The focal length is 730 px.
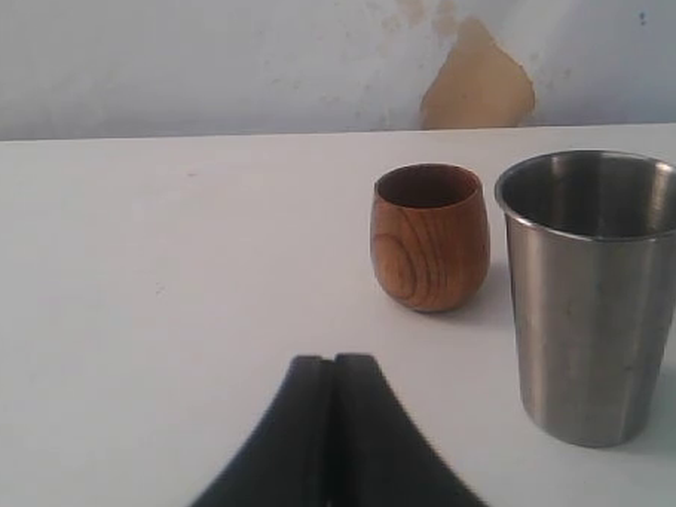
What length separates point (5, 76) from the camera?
76.6cm

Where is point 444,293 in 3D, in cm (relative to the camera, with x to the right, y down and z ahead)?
(6.4, 2.4, 44.0)

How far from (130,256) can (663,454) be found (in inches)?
14.76

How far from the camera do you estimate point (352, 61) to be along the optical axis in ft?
2.354

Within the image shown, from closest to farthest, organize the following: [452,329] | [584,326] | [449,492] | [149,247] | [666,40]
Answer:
1. [449,492]
2. [584,326]
3. [452,329]
4. [149,247]
5. [666,40]

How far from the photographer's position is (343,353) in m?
0.432

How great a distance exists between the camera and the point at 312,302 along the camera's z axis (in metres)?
0.481

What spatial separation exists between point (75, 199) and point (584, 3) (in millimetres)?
493

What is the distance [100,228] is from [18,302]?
4.14 inches

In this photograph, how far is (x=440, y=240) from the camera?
1.389 feet

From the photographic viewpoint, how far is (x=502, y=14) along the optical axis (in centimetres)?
67.8

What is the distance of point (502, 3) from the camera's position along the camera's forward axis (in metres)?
0.672

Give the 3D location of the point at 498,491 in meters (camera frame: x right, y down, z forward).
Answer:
(0.072, 0.107, 0.344)

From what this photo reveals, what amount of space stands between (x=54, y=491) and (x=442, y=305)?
23.4cm

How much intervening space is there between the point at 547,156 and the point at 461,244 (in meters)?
0.090

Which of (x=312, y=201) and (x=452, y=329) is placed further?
(x=312, y=201)

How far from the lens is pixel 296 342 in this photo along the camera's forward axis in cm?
44.5

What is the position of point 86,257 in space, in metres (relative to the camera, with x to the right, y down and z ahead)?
(-0.190, 0.003, 0.551)

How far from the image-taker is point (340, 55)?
71.5cm

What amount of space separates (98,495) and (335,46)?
49.0 cm

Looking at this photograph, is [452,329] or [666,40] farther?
[666,40]

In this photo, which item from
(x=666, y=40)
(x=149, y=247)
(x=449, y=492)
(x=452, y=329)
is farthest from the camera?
(x=666, y=40)
